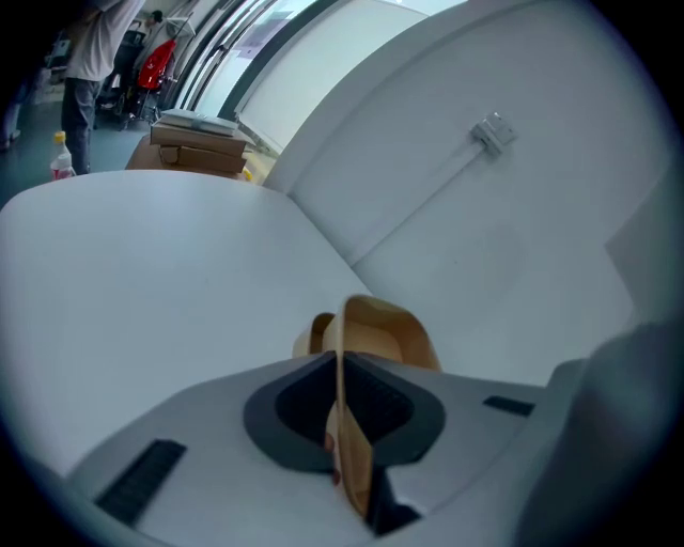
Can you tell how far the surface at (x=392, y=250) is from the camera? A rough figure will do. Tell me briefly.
Roughly 40 cm.
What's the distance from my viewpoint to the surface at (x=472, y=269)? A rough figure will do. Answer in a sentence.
The depth is 35 cm.
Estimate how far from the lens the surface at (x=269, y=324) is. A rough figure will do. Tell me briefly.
Looks like 18 cm.
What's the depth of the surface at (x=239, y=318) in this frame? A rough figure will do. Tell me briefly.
About 16 cm.
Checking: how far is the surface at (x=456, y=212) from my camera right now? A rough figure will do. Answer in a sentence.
I'd say 32 cm.
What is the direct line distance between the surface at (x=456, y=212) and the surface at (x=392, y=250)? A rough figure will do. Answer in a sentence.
It's about 18 cm.
